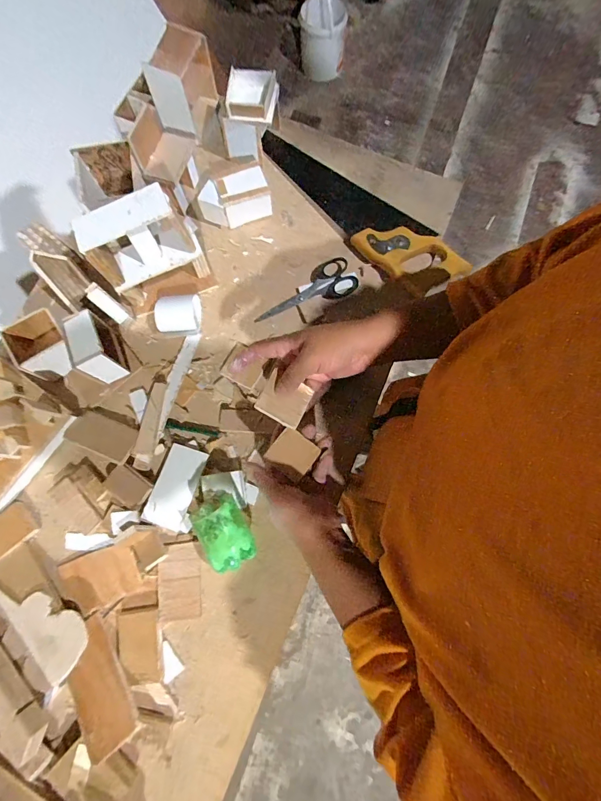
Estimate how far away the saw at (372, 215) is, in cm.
56.7
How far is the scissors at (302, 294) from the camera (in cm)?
54.2
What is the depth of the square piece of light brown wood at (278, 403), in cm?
40.8
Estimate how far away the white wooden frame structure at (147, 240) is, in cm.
45.5
